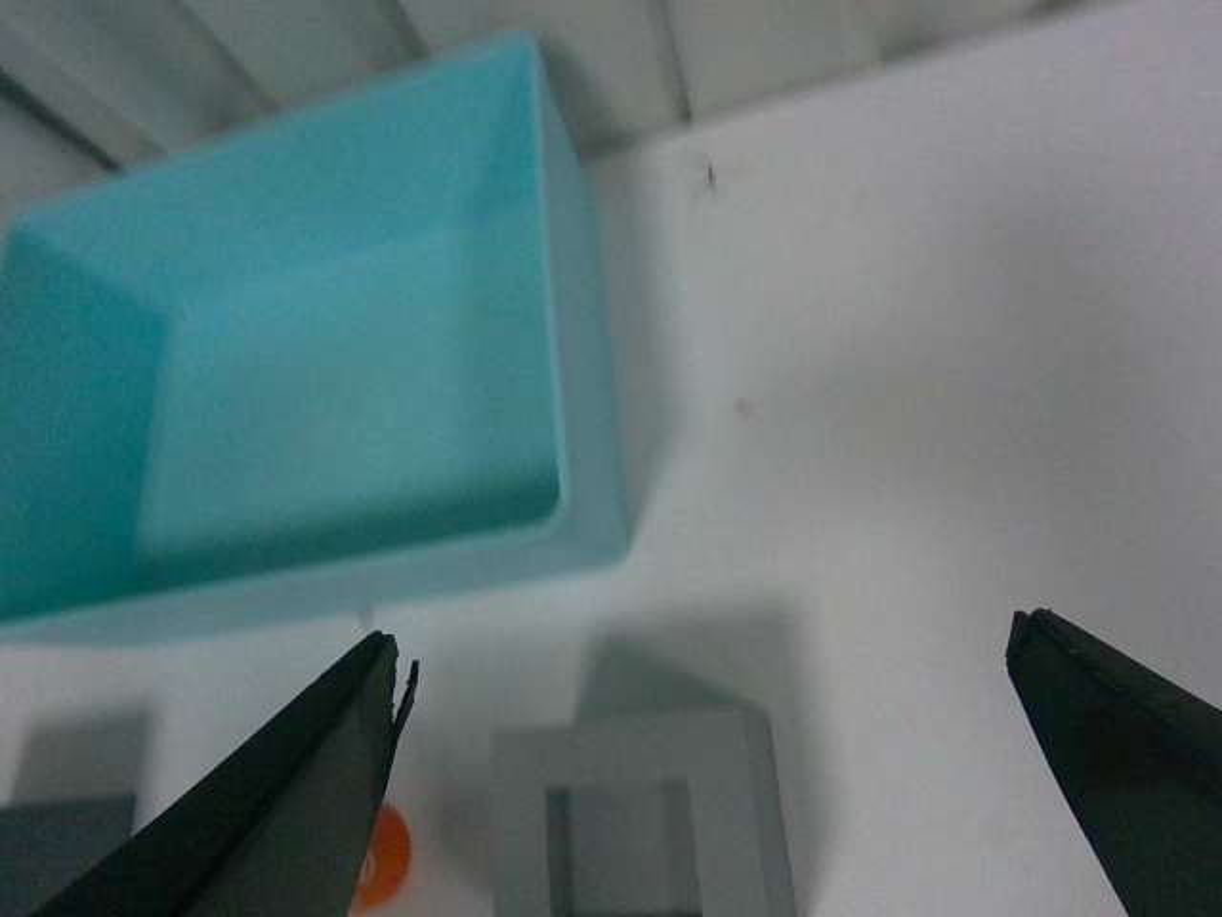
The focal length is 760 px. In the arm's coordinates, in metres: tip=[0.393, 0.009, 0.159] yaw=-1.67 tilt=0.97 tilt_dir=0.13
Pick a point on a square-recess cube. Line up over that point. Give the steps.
Square-recess cube: at (640, 822)
Going straight down, the gripper lands at: (809, 746)
Offset right in the image: about -0.054 m
Offset up in the image: about -0.027 m
Image right, in the arm's axes = (cos(yaw), sin(yaw)) = (cos(-1.67), sin(-1.67)) = (-0.099, -0.995)
Image up, in the arm's axes = (-sin(yaw), cos(yaw)) = (0.995, -0.099)
Move = offset right * image right + offset up * image up = -0.054 * (-0.099, -0.995) + (-0.027) * (0.995, -0.099) = (-0.022, 0.056) m
Target = tip + move = (0.393, 0.009) + (-0.022, 0.056) = (0.371, 0.065) m
Distance to move = sqrt((-0.022)^2 + 0.056^2) = 0.060 m
Lined up already (within 0.02 m)? 0.060 >= 0.02, so no
